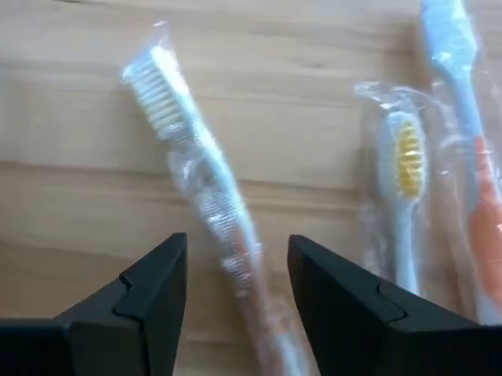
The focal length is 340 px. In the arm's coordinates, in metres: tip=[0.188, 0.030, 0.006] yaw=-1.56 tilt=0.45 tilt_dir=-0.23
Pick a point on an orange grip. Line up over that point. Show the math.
Orange grip: pixel (481, 198)
Spot straight below the gripper: (236, 249)
Offset right in the image: about 0.078 m
Offset up in the image: about 0.017 m
Image right, in the arm's axes = (cos(yaw), sin(yaw)) = (cos(-1.56), sin(-1.56)) = (0.011, -1.000)
Image up, in the arm's axes = (-sin(yaw), cos(yaw)) = (1.000, 0.011)
Move = offset right * image right + offset up * image up = 0.078 * (0.011, -1.000) + 0.017 * (1.000, 0.011) = (0.018, -0.078) m
Goal = tip + move = (0.188, 0.030) + (0.018, -0.078) = (0.206, -0.048) m
Length of the move = sqrt(0.018^2 + (-0.078)^2) = 0.080 m
Already lined up (within 0.02 m)? 0.080 >= 0.02, so no
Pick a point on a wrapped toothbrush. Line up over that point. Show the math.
Wrapped toothbrush: pixel (208, 198)
Spot straight below the gripper: (236, 249)
Offset right in the image: about -0.009 m
Offset up in the image: about 0.017 m
Image right, in the arm's axes = (cos(yaw), sin(yaw)) = (cos(-1.56), sin(-1.56)) = (0.011, -1.000)
Image up, in the arm's axes = (-sin(yaw), cos(yaw)) = (1.000, 0.011)
Move = offset right * image right + offset up * image up = -0.009 * (0.011, -1.000) + 0.017 * (1.000, 0.011) = (0.017, 0.009) m
Goal = tip + move = (0.188, 0.030) + (0.017, 0.009) = (0.205, 0.039) m
Length of the move = sqrt(0.017^2 + 0.009^2) = 0.019 m
Already lined up (within 0.02 m)? 0.019 < 0.02, so yes
